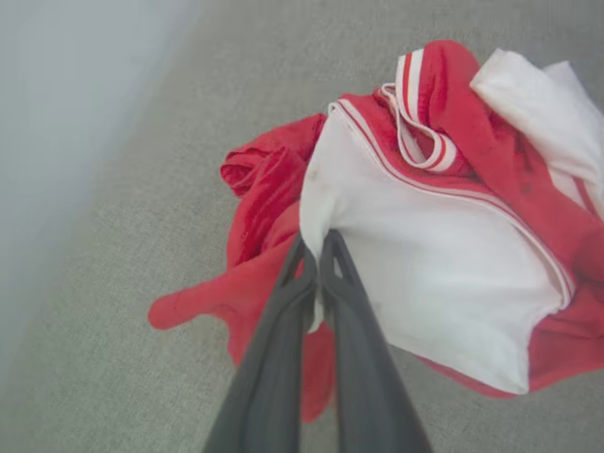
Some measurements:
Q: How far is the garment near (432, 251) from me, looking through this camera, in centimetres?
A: 12.7 centimetres.
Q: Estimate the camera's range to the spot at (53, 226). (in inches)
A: 16.8 inches.
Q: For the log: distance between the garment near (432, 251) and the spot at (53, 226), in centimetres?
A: 48.8 centimetres.
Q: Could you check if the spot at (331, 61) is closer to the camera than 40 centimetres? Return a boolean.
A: True
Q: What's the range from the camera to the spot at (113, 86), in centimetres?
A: 42.5 centimetres.
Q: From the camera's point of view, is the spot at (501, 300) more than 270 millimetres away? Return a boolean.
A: False
